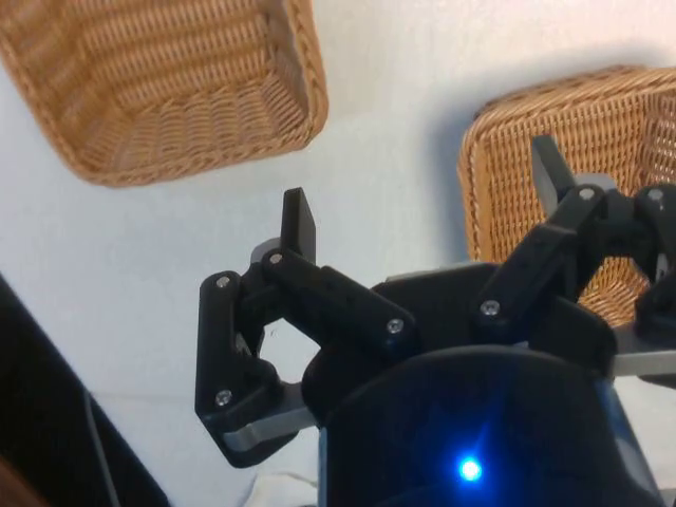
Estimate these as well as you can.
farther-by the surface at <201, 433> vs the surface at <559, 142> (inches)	10.6
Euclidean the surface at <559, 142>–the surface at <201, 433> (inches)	21.6
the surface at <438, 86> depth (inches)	20.2
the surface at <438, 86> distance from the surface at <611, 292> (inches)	11.8
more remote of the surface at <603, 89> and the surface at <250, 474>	surface at <250, 474>
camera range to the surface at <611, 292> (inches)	26.1
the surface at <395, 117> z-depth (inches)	20.9
